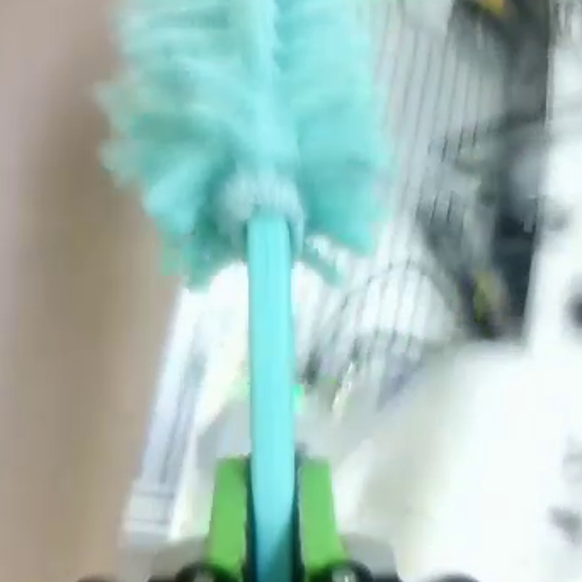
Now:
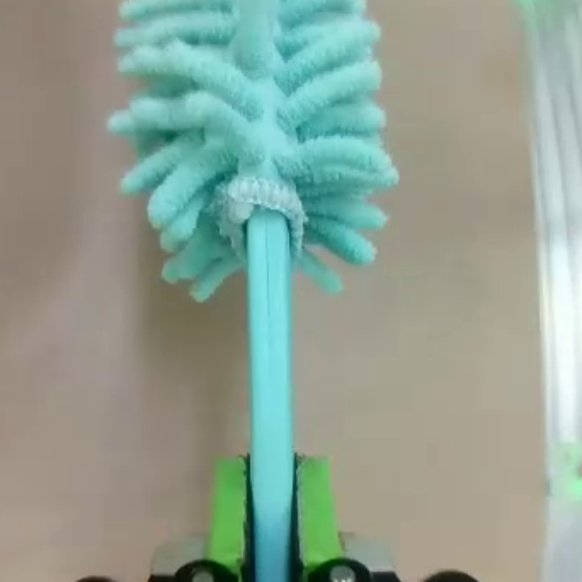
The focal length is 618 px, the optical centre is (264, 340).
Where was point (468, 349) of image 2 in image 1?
[119, 225]
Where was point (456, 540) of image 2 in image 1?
[79, 364]
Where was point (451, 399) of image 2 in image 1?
[96, 257]
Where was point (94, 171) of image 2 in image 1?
out of view
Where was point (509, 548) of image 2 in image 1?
[122, 382]
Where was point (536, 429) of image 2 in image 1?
[163, 298]
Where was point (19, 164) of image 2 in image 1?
out of view
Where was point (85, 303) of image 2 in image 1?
out of view
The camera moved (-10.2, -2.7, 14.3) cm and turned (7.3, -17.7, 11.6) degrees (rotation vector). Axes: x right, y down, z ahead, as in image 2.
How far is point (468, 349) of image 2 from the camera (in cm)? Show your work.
Same point in image 1: (119, 225)
Lens distortion: too large to triangulate
Depth by eye ≈ 37.5 cm
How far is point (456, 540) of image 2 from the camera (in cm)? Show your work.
Same point in image 1: (79, 364)
Lens distortion: too large to triangulate
Depth by eye ≈ 35.2 cm
